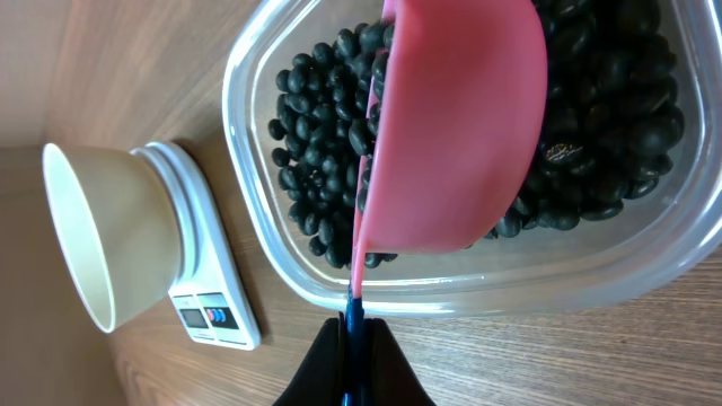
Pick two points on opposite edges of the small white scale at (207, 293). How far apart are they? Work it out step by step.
True size ≈ 21.3 cm
Edge pixels: (154, 142), (225, 346)
Size in the image = √((225 - 154)² + (346 - 142)²) = 216 px
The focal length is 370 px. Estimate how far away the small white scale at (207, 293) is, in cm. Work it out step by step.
Distance = focal length · true size / size in the image = 370 · 21.3 / 216 = 36.5 cm
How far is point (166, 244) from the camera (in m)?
0.30
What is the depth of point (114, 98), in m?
0.47
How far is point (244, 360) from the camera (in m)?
0.39
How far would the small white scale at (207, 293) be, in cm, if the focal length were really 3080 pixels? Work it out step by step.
Distance = focal length · true size / size in the image = 3080 · 21.3 / 216 = 303.7 cm
